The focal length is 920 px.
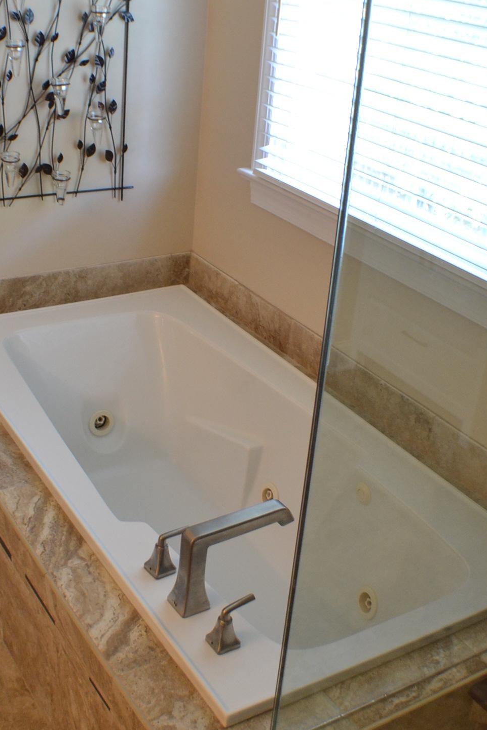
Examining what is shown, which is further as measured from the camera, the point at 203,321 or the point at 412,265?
the point at 203,321

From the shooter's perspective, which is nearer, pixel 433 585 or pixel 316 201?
pixel 433 585

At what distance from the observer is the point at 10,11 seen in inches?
106

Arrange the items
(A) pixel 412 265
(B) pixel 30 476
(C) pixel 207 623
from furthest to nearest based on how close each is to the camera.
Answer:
(B) pixel 30 476
(C) pixel 207 623
(A) pixel 412 265

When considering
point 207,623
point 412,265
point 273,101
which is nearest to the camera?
point 412,265

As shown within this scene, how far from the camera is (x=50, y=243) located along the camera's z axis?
3107 mm

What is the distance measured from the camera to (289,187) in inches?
109

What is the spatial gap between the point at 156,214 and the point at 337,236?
2.10 meters

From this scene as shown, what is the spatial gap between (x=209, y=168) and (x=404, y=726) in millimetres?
2230

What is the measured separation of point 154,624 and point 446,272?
99cm

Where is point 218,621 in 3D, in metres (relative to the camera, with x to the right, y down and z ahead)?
(-0.05, 0.49, 1.77)

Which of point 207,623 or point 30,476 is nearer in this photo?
point 207,623

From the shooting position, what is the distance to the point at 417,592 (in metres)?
1.44

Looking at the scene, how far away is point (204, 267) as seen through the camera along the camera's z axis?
335 cm

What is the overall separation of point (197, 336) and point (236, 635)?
1.39 m

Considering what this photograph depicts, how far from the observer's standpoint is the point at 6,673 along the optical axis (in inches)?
90.1

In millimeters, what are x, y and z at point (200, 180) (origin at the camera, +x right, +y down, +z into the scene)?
(-156, -670, 3300)

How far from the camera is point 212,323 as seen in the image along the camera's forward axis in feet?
10.3

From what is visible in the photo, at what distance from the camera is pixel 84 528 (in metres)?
2.07

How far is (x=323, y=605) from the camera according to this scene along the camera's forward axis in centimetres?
147

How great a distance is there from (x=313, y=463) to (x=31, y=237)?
6.36 feet

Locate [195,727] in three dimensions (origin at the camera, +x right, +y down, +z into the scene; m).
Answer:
(-0.08, 0.64, 1.64)

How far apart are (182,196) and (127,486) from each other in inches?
43.0
